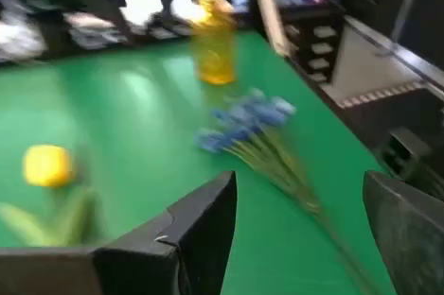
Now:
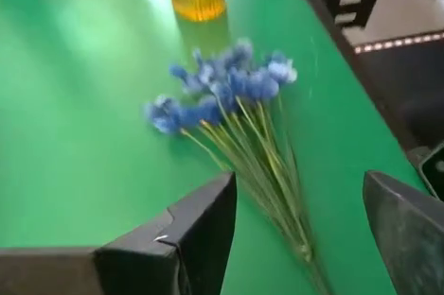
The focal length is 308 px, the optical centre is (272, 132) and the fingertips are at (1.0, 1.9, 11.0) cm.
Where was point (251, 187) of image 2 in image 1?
[276, 178]
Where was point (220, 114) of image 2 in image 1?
[247, 135]
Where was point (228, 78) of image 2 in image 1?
[250, 112]
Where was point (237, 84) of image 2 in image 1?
[257, 115]
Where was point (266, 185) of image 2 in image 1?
[285, 176]
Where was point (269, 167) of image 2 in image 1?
[285, 163]
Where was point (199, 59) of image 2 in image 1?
[229, 102]
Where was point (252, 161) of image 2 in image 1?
[274, 162]
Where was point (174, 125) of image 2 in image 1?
[216, 145]
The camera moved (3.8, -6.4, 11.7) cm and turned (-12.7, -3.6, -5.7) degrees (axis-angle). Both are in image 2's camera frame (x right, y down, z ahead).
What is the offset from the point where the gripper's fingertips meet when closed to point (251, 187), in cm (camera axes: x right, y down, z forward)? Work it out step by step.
Match in image 1: (276, 178)
Lens distortion: small
With the camera's turn undone = (276, 178) rotated by (12.7, 3.6, 5.7) degrees = (294, 111)
Parallax in y = 111 - 187 = -76 px
Pixels from centre = 111 - 132 = -21 px
Depth = (focal length * move down - pixels from centre * move ahead) / parallax = (308 * (-6.4) - (-21) * 11.7) / (-76) = (-1971.2 - (-245.7)) / (-76) = -1725.5 / (-76) = 22.7 cm
Right of the camera = (x - centre x) * depth / focal length = (251 - 272) * 22.7 / 308 = -1.5 cm
Down from the camera = (y - centre y) * depth / focal length = (187 - 132) * 22.7 / 308 = 4.1 cm
From the fingertips = (right, down, depth) - fingertips = (-1.5, 4.1, 22.7) - (1.0, 1.9, 11.0) = (-2.5, 2.2, 11.7) cm
Would the fingertips close on that exact spot? no
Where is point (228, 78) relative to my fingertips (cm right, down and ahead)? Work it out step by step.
Match in image 1: (250, 112)
Lens distortion: small
With the camera's turn undone = (250, 112) rotated by (12.7, 3.6, 5.7) degrees = (275, 40)
Parallax in x = 275 - 228 = 47 px
Pixels from centre = 275 - 272 = 3 px
Depth = (focal length * move right - pixels from centre * move ahead) / parallax = (308 * 3.8 - 3 * 11.7) / 47 = (1170.4 - 35.1) / 47 = 1135.3 / 47 = 24.2 cm
Right of the camera = (x - centre x) * depth / focal length = (228 - 272) * 24.2 / 308 = -3.5 cm
Down from the camera = (y - centre y) * depth / focal length = (78 - 132) * 24.2 / 308 = -4.2 cm
From the fingertips = (right, down, depth) - fingertips = (-3.5, -4.2, 24.2) - (1.0, 1.9, 11.0) = (-4.5, -6.1, 13.2) cm
Would the fingertips close on that exact spot? no
